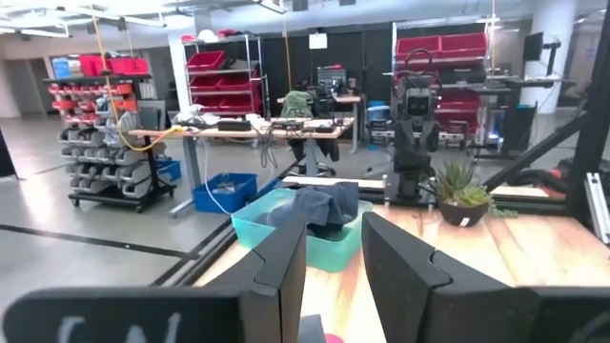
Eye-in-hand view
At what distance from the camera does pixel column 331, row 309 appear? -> 0.48 metres
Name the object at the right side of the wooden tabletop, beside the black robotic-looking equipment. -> It is a green potted plant in a dark, round pot.
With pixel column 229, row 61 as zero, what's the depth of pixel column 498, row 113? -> -1.36 metres
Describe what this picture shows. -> A black two-fingered gripper is held over a wooden tabletop with a teal bin of dark cloth and a potted plant, in a large workshop with workbenches and shelves of red and grey bins behind.
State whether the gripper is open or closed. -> The gripper is open, with a gap between its two fingers.
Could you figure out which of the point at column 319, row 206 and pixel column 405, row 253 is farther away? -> the point at column 319, row 206
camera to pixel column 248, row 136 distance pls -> 2.30 metres
